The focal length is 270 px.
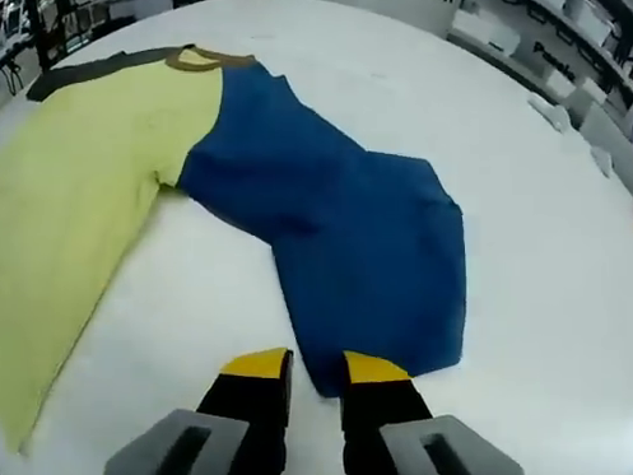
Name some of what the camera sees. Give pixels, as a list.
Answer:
- white worktop (603, 293)

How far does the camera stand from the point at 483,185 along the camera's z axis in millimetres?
219

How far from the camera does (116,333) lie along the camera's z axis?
0.361ft

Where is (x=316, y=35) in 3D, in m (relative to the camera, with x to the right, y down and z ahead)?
(0.002, -0.362, 0.382)

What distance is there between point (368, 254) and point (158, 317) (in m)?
0.122

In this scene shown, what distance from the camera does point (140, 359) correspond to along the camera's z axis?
0.107m

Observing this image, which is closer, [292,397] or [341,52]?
[292,397]

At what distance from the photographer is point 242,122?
0.660 feet

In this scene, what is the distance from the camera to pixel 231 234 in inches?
6.06

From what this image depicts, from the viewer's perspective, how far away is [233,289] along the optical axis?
13.7 centimetres

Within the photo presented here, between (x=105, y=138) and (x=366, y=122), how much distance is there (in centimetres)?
24.9

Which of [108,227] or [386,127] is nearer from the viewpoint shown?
[108,227]

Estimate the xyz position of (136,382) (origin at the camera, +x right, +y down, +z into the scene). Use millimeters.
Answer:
(-90, 75, 100)

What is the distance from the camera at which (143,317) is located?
0.389 feet

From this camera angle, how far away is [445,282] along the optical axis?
0.145m

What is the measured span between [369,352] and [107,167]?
22.6 centimetres

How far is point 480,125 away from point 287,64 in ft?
0.881

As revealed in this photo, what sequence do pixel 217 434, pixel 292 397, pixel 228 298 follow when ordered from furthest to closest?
pixel 228 298 > pixel 292 397 > pixel 217 434
